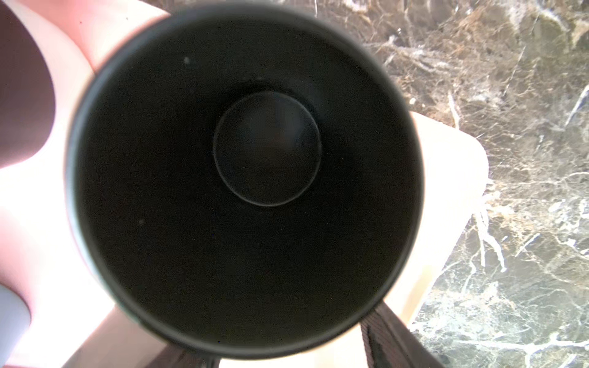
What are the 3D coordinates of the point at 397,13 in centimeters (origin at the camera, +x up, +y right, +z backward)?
(9.8, 6.4, -12.8)

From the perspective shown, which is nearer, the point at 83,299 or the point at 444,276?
the point at 83,299

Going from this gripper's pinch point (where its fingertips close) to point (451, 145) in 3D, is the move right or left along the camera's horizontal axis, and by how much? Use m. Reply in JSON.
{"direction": "right", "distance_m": 0.113}

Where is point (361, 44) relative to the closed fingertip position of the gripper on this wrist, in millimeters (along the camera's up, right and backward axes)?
(132, 43, -36)

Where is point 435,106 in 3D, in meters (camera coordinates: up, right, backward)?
(0.051, 0.100, -0.147)

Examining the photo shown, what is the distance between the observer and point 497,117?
15.4 cm

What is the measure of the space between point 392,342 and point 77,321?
0.226 meters

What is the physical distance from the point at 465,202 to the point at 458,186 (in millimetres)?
17

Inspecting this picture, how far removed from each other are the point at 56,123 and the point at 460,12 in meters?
0.255

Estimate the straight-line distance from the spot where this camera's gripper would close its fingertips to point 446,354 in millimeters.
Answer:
243

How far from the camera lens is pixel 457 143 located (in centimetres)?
14.5

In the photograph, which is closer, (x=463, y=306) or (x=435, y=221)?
(x=435, y=221)

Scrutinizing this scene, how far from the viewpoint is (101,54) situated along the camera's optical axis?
114 mm

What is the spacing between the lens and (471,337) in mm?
219

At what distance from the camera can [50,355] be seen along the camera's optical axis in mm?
166

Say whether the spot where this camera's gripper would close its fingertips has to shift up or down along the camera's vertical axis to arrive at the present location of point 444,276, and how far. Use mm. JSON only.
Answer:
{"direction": "down", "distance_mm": 31}

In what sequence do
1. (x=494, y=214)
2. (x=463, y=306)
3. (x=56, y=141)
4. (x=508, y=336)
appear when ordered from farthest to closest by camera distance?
(x=508, y=336) > (x=463, y=306) > (x=494, y=214) > (x=56, y=141)

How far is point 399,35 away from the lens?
0.131 meters

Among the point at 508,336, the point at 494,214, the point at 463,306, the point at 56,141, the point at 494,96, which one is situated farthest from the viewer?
the point at 508,336

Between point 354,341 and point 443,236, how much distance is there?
12.3cm

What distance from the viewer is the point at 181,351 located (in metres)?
0.061

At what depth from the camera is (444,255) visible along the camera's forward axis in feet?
0.601

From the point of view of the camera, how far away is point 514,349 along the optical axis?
9.15 inches

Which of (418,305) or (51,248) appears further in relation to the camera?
(418,305)

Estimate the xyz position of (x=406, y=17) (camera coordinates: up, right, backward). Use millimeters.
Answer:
(96, 70, -129)

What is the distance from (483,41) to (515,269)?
0.647ft

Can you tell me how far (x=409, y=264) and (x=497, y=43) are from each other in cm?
16.4
